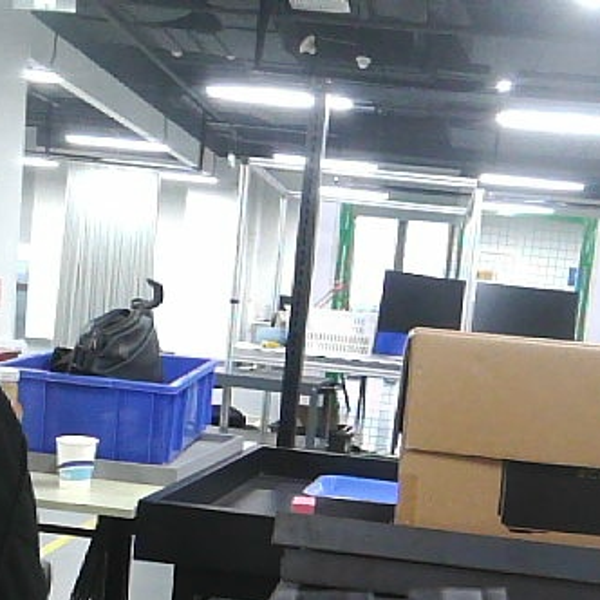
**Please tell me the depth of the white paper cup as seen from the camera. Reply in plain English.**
Approximately 156.3 cm.

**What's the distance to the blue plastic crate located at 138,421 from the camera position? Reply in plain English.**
Somewhere near 166.2 cm.

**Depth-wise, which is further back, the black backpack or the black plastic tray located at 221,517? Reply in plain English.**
The black backpack is further.

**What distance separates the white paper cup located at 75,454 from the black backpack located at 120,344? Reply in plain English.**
About 26.1 cm apart.

